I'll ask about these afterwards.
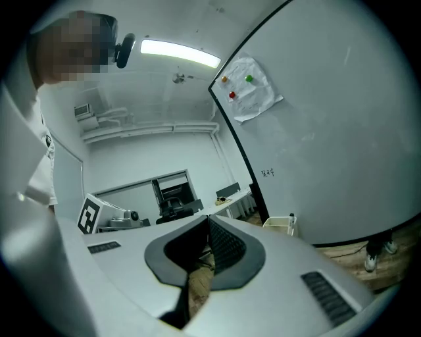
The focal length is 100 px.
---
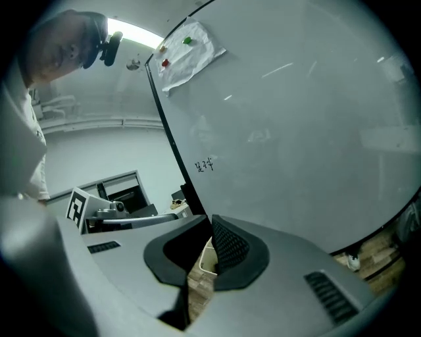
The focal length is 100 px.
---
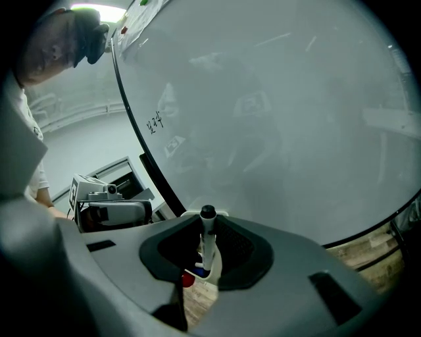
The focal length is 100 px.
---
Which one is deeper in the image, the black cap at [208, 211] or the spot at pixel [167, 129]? Of the spot at pixel [167, 129] and the black cap at [208, 211], the one farther from the camera is the spot at pixel [167, 129].
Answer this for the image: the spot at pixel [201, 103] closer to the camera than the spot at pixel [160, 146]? yes
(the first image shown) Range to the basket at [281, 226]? Relative to the camera, the basket at [281, 226] sits at a depth of 28 cm.
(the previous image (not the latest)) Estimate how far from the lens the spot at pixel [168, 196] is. The depth at the spot at pixel [168, 196] is 219 cm.
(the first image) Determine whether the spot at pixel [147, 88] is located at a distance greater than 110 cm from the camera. yes
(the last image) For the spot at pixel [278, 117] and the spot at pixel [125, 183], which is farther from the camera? When the spot at pixel [278, 117] and the spot at pixel [125, 183] are compared by camera distance, the farther is the spot at pixel [125, 183].
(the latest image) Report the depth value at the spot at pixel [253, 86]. The spot at pixel [253, 86] is at a depth of 7 cm.
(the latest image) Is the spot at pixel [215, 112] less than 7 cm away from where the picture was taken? no
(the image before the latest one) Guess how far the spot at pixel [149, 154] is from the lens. The camera sees the spot at pixel [149, 154] at a depth of 216 cm.
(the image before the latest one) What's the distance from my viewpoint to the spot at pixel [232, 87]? Relative to the camera, the spot at pixel [232, 87] sits at a depth of 16 cm.
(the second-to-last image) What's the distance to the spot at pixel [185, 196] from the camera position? From where the picture was taken, the spot at pixel [185, 196] is about 27 cm away.
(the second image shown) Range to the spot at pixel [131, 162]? Looking through the camera, the spot at pixel [131, 162] is about 180 cm away.
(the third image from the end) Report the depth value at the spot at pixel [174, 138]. The depth at the spot at pixel [174, 138] is 255 cm.
